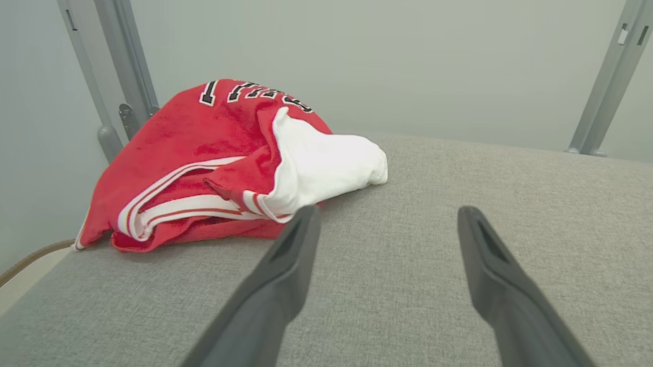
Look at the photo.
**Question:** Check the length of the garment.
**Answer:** 9.8 in

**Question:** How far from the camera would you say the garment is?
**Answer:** 13.1 in

